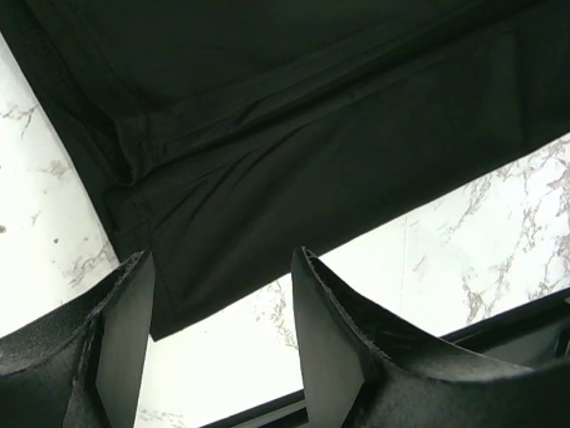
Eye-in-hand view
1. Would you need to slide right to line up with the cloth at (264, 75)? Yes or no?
yes
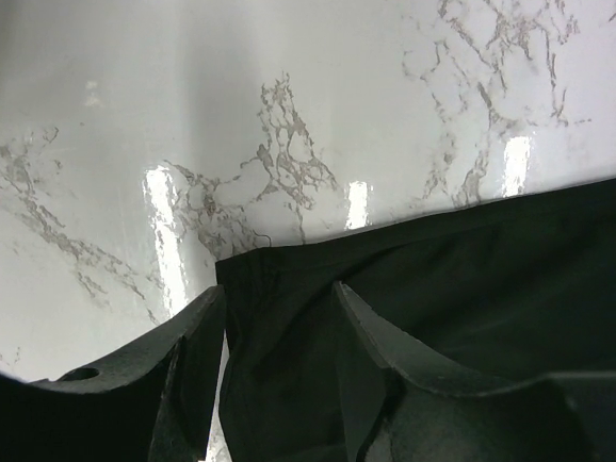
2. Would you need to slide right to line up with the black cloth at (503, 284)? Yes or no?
yes
